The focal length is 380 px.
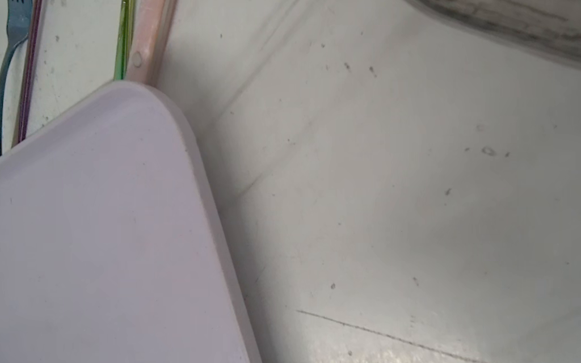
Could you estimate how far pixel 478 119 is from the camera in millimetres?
118

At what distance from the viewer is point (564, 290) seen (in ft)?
0.36

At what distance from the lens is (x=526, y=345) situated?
0.11 meters

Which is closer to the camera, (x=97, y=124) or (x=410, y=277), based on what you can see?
(x=410, y=277)

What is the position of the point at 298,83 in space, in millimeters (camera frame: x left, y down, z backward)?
(-4, -34, -147)

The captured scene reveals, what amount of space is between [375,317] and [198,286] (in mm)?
84

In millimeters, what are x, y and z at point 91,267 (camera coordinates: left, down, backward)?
(112, 46, -217)

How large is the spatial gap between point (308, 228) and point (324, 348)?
4.6 centimetres

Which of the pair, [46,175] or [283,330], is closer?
[283,330]

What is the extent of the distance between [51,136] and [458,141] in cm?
20.2

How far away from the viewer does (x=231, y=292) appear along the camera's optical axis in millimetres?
155

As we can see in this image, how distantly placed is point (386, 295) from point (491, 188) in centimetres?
5.0

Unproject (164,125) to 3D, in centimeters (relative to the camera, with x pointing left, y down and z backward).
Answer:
(5.5, -2.3, -17.6)

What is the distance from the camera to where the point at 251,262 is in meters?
0.16

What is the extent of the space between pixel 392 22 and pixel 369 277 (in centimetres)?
8.2

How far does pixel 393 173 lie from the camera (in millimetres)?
132

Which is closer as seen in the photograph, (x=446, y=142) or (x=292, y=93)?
(x=446, y=142)

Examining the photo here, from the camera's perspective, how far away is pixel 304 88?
14.6cm

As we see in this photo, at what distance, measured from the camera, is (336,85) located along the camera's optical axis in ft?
0.46

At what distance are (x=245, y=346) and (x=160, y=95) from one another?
0.338 ft

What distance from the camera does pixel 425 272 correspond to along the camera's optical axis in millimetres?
128

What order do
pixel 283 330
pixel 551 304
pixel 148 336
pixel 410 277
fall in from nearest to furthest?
pixel 551 304
pixel 410 277
pixel 283 330
pixel 148 336

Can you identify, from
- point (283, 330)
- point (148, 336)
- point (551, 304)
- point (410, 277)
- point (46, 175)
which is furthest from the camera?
point (46, 175)
